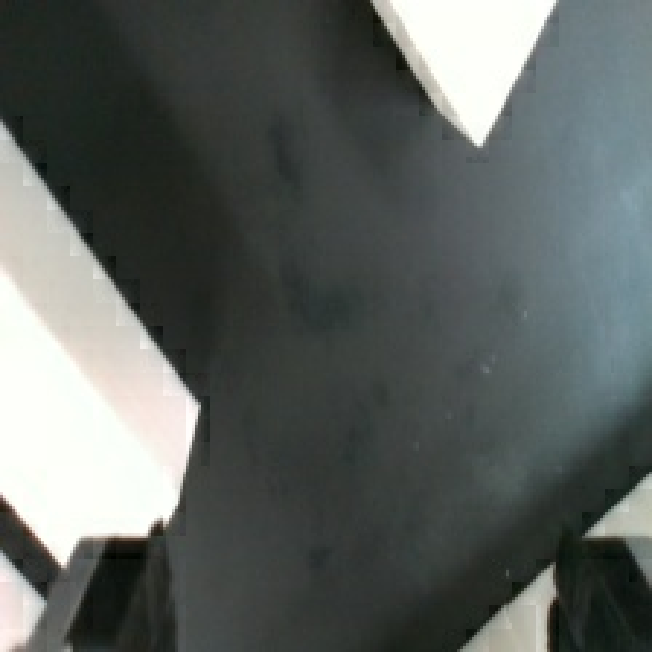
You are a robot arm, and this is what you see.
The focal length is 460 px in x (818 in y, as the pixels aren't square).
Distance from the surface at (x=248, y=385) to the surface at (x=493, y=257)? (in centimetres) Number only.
8.3
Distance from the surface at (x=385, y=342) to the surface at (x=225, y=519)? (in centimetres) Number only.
6.6
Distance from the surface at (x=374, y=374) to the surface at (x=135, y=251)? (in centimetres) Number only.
7.8
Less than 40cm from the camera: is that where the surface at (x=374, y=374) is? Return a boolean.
true
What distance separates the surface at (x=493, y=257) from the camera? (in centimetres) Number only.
14.8
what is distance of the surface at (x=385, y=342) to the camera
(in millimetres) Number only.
152
